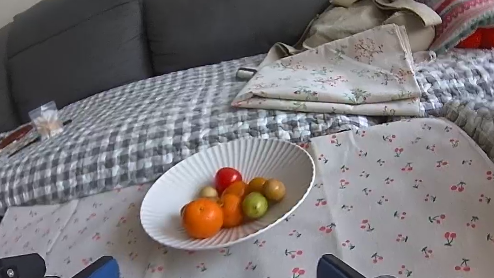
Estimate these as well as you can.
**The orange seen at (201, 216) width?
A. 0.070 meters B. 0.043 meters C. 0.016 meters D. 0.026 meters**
B.

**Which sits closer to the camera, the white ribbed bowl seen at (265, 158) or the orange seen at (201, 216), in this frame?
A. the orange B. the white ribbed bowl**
A.

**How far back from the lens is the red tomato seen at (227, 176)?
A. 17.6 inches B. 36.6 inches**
A.

